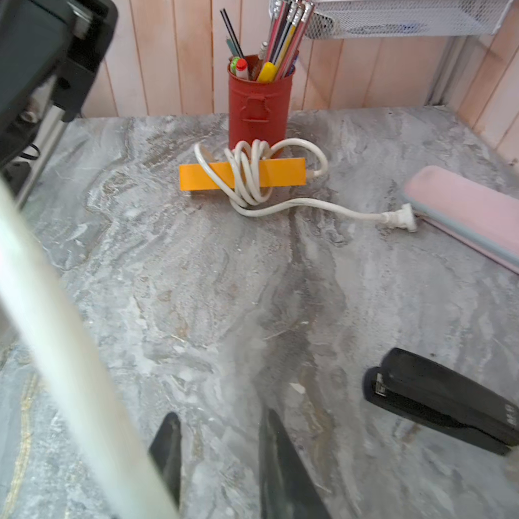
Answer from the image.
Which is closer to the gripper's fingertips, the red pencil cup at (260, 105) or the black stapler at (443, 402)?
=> black stapler
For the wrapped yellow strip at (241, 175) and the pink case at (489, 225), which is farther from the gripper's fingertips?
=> pink case
